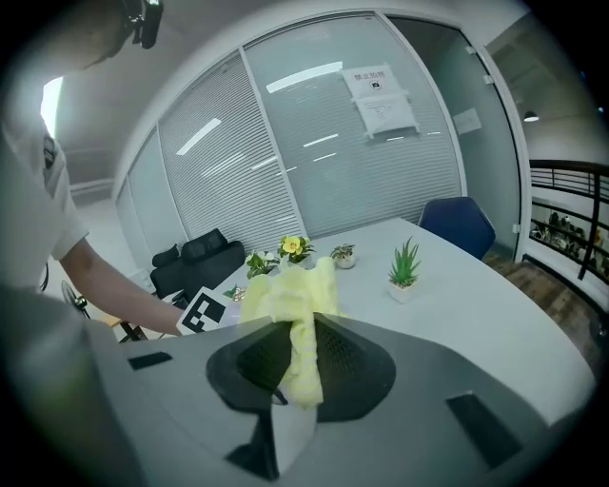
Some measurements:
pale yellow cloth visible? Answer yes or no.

Yes.

